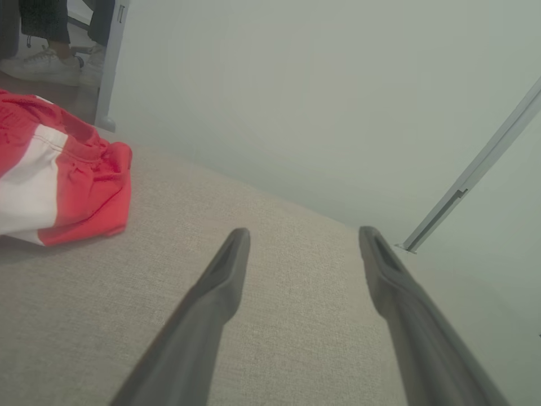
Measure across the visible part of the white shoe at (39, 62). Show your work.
Actual span ≈ 13.2 cm
Opposite edges: (37, 80), (41, 51)
Span in pixels = √((41 − 37)² + (80 − 51)²) = 29 px
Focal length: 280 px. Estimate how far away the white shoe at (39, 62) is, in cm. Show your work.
Distance = focal length × actual span ÷ span in pixels = 280 × 13.2 ÷ 29 = 127.4 cm
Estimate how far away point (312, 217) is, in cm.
50.9
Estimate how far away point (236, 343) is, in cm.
23.8
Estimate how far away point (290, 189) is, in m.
0.845
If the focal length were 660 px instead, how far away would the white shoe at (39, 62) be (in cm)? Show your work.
Distance = focal length × actual span ÷ span in pixels = 660 × 13.2 ÷ 29 = 300.4 cm
